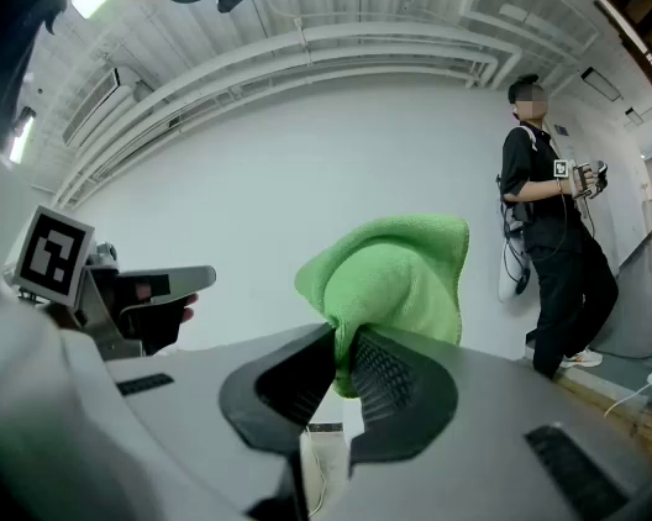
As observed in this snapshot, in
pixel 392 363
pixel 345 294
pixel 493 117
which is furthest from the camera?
pixel 493 117

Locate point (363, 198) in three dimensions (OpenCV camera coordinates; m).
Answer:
(0.238, -0.398, 1.128)

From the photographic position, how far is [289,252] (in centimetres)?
118.6

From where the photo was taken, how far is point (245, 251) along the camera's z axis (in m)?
1.24

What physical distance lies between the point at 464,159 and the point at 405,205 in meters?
0.64

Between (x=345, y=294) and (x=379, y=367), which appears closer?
(x=379, y=367)

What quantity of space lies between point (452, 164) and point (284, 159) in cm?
122.7

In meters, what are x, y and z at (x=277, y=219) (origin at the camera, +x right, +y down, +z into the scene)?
(-0.328, -0.270, 1.210)

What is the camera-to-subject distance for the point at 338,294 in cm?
10.6

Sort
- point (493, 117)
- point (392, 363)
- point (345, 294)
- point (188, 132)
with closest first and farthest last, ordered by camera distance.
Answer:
1. point (392, 363)
2. point (345, 294)
3. point (493, 117)
4. point (188, 132)

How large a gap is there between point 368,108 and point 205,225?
1557 millimetres

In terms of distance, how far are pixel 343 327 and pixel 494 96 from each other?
2.44 metres

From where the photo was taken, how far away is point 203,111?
1.28 m

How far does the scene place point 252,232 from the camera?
123.3 centimetres

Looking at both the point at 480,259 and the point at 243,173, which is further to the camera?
the point at 243,173

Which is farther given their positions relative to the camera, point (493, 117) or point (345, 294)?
point (493, 117)

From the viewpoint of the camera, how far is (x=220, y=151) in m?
1.32

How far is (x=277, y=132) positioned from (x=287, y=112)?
210 mm

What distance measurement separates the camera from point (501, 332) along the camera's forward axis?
94.8 cm

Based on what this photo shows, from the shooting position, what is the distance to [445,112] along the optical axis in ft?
3.44

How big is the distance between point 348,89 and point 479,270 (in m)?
1.74

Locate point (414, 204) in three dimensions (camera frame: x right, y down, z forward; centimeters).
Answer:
(56.6, -35.5, 107.8)

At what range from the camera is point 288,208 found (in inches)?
47.30
